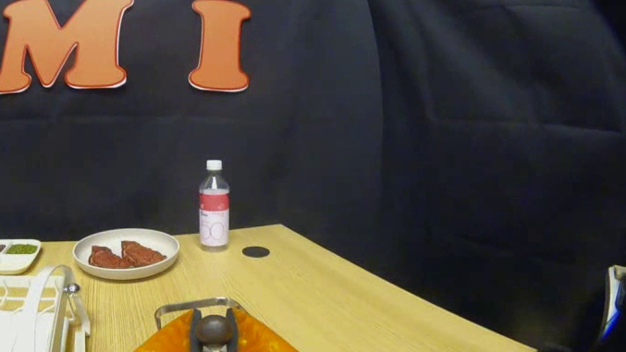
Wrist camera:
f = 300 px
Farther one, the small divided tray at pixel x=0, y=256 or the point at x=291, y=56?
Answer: The point at x=291, y=56 is further.
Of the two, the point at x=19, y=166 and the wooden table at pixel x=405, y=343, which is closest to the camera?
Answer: The wooden table at pixel x=405, y=343 is the nearer one.
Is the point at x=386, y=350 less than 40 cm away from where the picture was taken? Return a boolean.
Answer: True
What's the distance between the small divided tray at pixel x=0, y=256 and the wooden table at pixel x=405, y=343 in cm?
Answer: Around 65 cm, point to point.
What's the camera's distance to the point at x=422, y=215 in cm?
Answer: 91 cm, roughly.
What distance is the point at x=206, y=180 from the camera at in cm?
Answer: The camera is 55 cm from the point at x=206, y=180.
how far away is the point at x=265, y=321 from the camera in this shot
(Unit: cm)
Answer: Maybe 33 cm.
